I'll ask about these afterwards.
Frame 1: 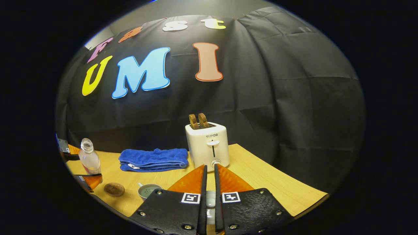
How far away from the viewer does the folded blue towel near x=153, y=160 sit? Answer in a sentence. The distance from the camera to the folded blue towel near x=153, y=160 comes out to 34.9 centimetres.
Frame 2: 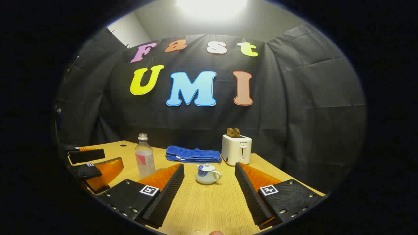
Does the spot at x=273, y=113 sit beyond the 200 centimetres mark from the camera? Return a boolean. False
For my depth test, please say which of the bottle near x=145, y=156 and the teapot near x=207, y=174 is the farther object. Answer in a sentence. Looking at the bottle near x=145, y=156 and the teapot near x=207, y=174, the one further back is the teapot.
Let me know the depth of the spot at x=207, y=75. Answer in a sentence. Measured from the camera, the spot at x=207, y=75 is 72.4 centimetres away.
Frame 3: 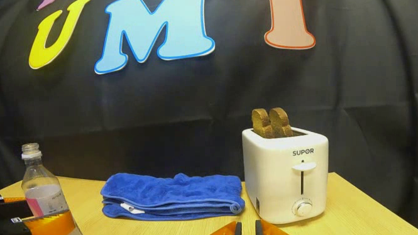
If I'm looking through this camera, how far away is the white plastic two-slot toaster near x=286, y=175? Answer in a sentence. Measured from the camera, the white plastic two-slot toaster near x=286, y=175 is 26.8 centimetres away.
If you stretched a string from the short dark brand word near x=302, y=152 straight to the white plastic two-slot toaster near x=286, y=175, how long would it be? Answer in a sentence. The estimated distance from the white plastic two-slot toaster near x=286, y=175 to the short dark brand word near x=302, y=152 is 4.7 centimetres.
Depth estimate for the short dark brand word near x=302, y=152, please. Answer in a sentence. Measured from the camera, the short dark brand word near x=302, y=152 is 26.4 centimetres away.
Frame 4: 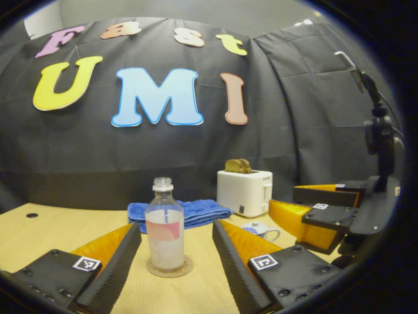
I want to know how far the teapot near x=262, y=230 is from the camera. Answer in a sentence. In camera coordinates, the teapot near x=262, y=230 has a depth of 28.1 centimetres.
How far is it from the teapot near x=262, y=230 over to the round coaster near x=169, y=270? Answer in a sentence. The 3D distance between the teapot near x=262, y=230 and the round coaster near x=169, y=270 comes to 20.4 centimetres.
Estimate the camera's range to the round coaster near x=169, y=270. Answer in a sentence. Seen from the camera, the round coaster near x=169, y=270 lies at a depth of 20.2 centimetres.
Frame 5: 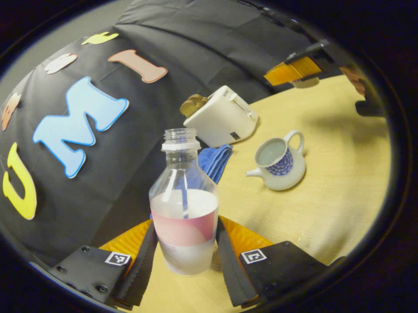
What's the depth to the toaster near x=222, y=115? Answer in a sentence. The estimated depth of the toaster near x=222, y=115 from the camera is 36.4 centimetres.
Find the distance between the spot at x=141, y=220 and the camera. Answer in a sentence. The spot at x=141, y=220 lies at roughly 42.3 centimetres from the camera.
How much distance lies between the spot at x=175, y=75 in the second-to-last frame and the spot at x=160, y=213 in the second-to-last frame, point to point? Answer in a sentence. A straight line from the spot at x=175, y=75 in the second-to-last frame to the spot at x=160, y=213 in the second-to-last frame would be 65.4 centimetres long.
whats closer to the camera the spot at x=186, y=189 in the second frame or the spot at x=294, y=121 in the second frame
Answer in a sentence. Comparing how far the spot at x=186, y=189 in the second frame and the spot at x=294, y=121 in the second frame are from the camera, the nearer is the spot at x=186, y=189 in the second frame.
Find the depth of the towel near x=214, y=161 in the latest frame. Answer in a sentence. From where the picture was taken, the towel near x=214, y=161 in the latest frame is about 41.3 centimetres away.
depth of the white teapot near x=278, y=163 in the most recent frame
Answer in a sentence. The depth at the white teapot near x=278, y=163 in the most recent frame is 18.2 centimetres.
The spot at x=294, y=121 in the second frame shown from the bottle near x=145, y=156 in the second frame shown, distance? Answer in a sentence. The distance from the spot at x=294, y=121 in the second frame shown to the bottle near x=145, y=156 in the second frame shown is 82.6 centimetres.
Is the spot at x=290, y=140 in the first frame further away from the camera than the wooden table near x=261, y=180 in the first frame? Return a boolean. True
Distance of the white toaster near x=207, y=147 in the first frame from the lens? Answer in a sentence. The white toaster near x=207, y=147 in the first frame lies at roughly 29.7 centimetres from the camera.
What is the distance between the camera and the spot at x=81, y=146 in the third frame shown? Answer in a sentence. The spot at x=81, y=146 in the third frame shown appears at a camera distance of 53.8 centimetres.
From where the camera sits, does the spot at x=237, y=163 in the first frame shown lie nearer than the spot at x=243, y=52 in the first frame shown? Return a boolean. True
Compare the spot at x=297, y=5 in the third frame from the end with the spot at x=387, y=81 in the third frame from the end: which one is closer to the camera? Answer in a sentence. Depth-wise, of the spot at x=297, y=5 in the third frame from the end and the spot at x=387, y=81 in the third frame from the end, the nearer is the spot at x=387, y=81 in the third frame from the end.
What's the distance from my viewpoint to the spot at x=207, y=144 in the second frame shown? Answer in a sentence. The range from the camera to the spot at x=207, y=144 in the second frame shown is 71.5 centimetres.
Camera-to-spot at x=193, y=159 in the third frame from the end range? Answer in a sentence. The spot at x=193, y=159 in the third frame from the end is at a depth of 52.1 centimetres.
